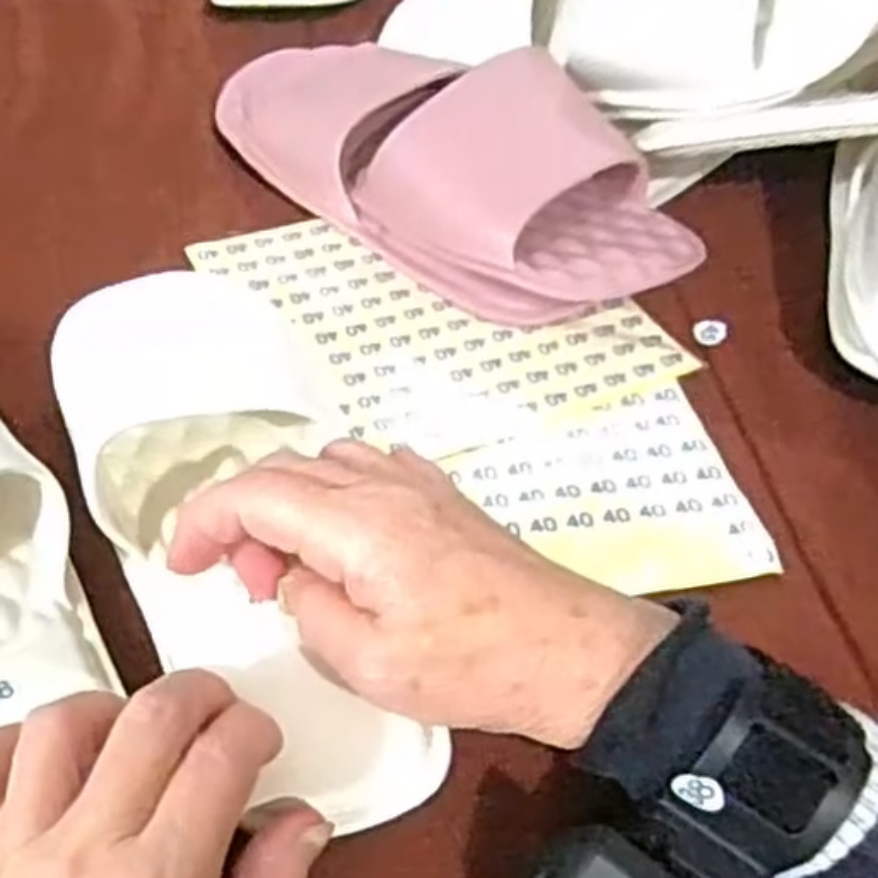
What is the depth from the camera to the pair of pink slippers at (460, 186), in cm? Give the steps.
Edges: (291, 49), (662, 287)
Actual size across the line of sight ~ 20.4 cm
Size in the image = sqrt((662 - 291)**2 + (287 - 49)**2) = 441 px
Focal length ~ 1060 px
Depth = focal length * actual size / size in the image = 1060 * 20.4 / 441 = 49.0 cm
